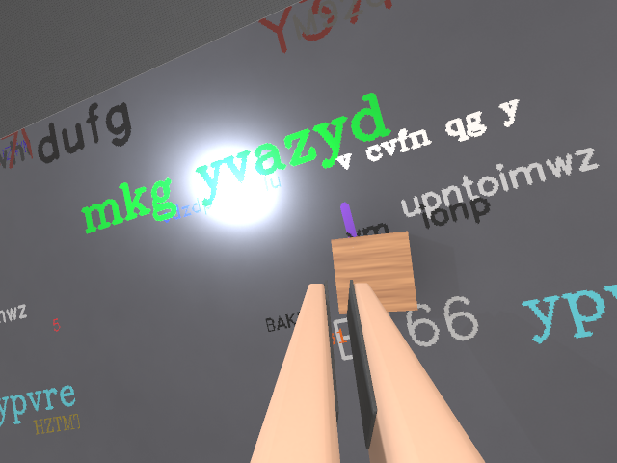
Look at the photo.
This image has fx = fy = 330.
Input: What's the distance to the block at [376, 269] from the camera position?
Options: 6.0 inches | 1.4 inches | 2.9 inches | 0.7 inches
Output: 6.0 inches
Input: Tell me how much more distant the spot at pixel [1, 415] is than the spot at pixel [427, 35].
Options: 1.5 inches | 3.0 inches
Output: 3.0 inches
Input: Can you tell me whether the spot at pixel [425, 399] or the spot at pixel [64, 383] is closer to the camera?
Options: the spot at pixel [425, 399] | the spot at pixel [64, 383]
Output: the spot at pixel [425, 399]
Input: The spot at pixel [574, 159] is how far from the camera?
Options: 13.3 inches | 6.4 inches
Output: 6.4 inches
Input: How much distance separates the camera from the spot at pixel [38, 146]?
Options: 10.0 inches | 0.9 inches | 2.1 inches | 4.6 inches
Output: 10.0 inches
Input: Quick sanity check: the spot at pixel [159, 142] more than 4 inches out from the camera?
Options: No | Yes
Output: Yes
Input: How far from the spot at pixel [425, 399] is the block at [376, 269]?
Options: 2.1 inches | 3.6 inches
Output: 3.6 inches
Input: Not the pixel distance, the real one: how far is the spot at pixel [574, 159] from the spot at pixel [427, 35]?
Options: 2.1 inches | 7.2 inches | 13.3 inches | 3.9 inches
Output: 3.9 inches
